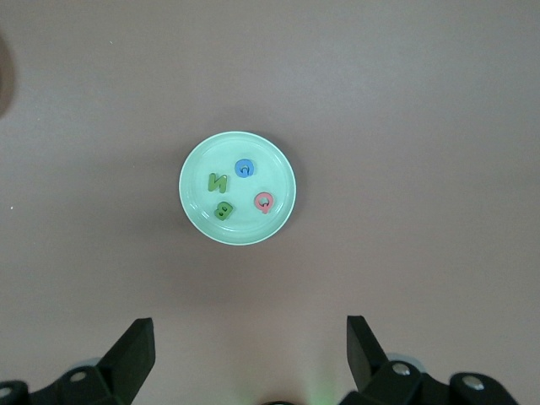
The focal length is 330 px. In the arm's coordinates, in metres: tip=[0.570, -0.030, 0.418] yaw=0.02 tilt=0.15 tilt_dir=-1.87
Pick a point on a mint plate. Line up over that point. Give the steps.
Mint plate: pixel (272, 167)
Going straight down, the gripper lands at: (274, 175)
Error right in the picture ≈ -0.005 m
Error up in the picture ≈ 0.014 m
Picture right, in the arm's axes = (cos(yaw), sin(yaw)) = (cos(0.02), sin(0.02)) = (1.000, 0.020)
Picture up, in the arm's axes = (-sin(yaw), cos(yaw)) = (-0.020, 1.000)
Move = error right × picture right + error up × picture up = -0.005 × (1.000, 0.020) + 0.014 × (-0.020, 1.000) = (-0.005, 0.014) m
Goal = tip + move = (0.570, -0.030) + (-0.005, 0.014) = (0.565, -0.016) m
Length of the move = √((-0.005)² + 0.014²) = 0.015 m
Lined up before moving (within 0.02 m)? 0.015 < 0.02, so yes
